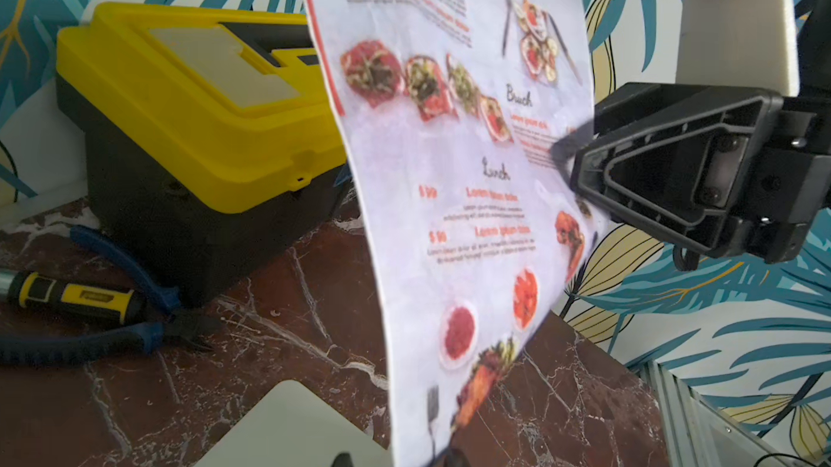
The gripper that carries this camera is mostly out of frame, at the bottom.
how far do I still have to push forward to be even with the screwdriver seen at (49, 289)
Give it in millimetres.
About 179 millimetres.
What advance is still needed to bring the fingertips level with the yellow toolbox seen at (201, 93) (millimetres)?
About 209 millimetres.
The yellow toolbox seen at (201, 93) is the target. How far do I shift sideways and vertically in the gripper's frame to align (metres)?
0.128 metres left, 0.053 metres up.
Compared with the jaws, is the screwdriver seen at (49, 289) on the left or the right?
Left.
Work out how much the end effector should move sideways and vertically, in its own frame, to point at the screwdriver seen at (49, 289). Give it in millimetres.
254 millimetres left, 70 millimetres down.
